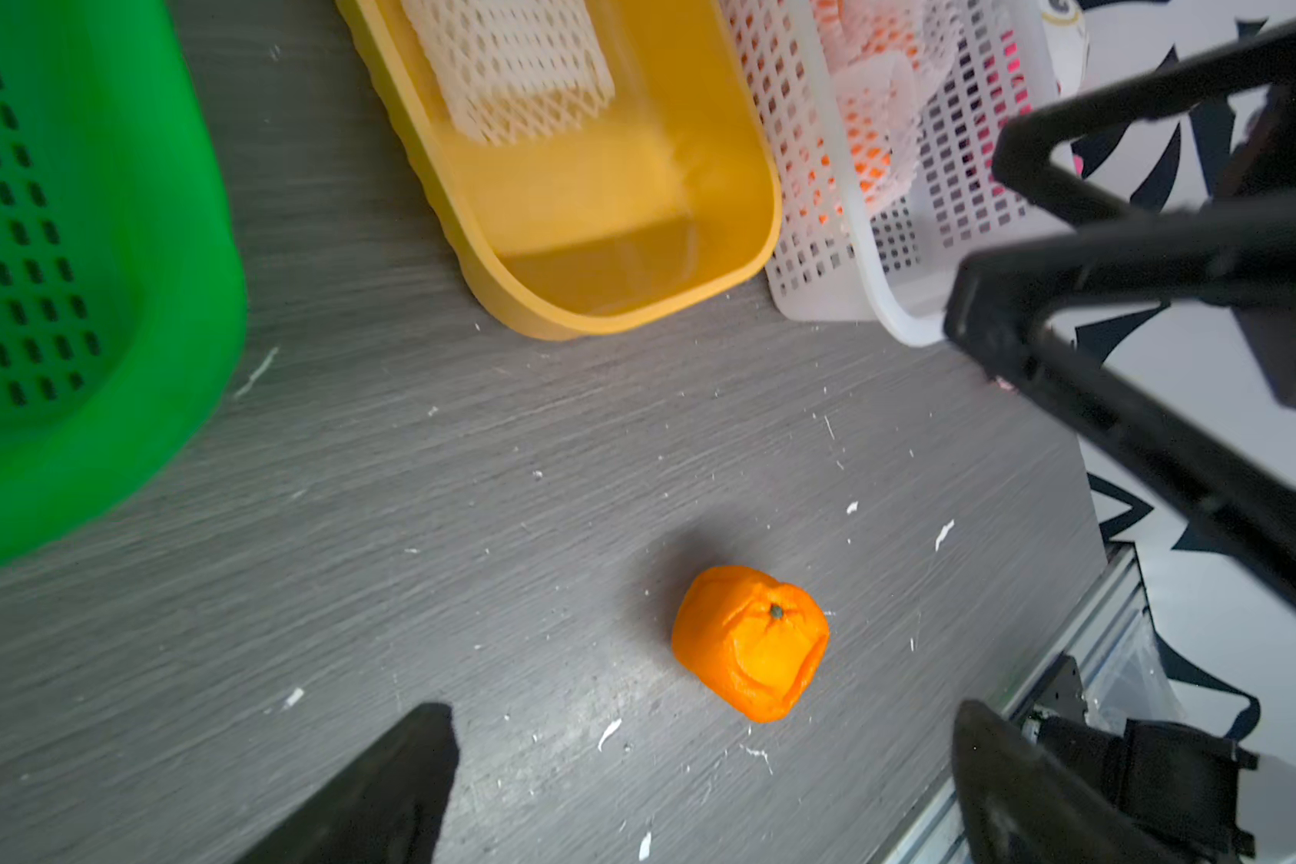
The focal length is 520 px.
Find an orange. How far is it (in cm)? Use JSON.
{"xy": [750, 638], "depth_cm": 24.1}
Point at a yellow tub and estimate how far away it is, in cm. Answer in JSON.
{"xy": [601, 225], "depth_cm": 27.6}
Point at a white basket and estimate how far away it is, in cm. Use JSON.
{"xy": [842, 273], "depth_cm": 26.8}
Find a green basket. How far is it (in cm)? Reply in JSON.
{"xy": [89, 263], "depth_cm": 17.2}
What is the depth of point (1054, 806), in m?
0.070
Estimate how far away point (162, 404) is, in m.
0.113
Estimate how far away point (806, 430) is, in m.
0.350
